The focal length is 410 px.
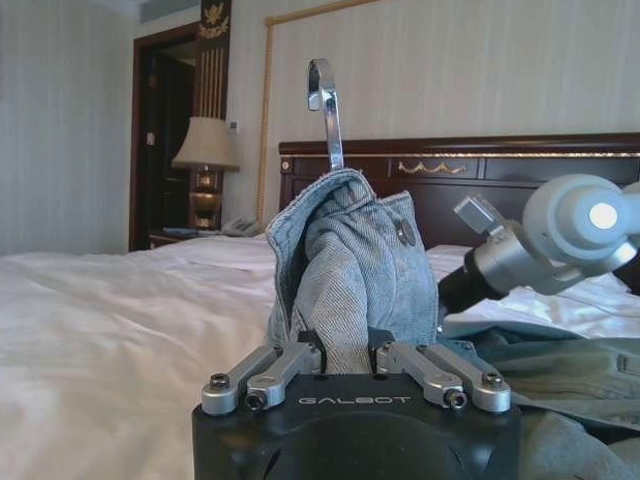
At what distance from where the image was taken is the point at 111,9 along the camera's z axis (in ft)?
10.61

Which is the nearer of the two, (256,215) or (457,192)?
(457,192)

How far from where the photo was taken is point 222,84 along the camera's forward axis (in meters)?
2.80

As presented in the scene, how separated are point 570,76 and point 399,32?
2.757 feet

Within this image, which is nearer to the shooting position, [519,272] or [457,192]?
[519,272]

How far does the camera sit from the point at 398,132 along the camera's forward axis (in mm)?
2145

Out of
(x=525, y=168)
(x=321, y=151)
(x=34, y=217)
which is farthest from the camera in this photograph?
(x=34, y=217)

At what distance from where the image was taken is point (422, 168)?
206.5cm

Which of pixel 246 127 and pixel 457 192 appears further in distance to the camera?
pixel 246 127

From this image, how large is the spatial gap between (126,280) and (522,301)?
96.9 centimetres

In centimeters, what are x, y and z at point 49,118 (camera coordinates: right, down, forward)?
(-196.3, -88.0, 293.8)

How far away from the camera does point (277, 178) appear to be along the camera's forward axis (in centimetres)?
258.9

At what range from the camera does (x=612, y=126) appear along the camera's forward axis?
166.3 centimetres

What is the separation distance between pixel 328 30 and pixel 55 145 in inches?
85.00

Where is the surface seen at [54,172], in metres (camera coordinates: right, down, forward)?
(-1.971, -0.501, 3.003)

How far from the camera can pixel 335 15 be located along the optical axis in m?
2.30

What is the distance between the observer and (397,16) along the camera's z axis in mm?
2105

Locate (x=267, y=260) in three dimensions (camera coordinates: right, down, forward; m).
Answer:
(-0.173, 0.066, 1.329)

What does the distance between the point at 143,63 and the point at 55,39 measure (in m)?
0.64

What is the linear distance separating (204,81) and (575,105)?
2312 millimetres

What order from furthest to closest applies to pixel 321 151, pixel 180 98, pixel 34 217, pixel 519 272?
pixel 180 98 > pixel 34 217 > pixel 321 151 > pixel 519 272

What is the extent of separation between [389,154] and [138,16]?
259.6 centimetres

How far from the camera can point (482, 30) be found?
6.248 ft
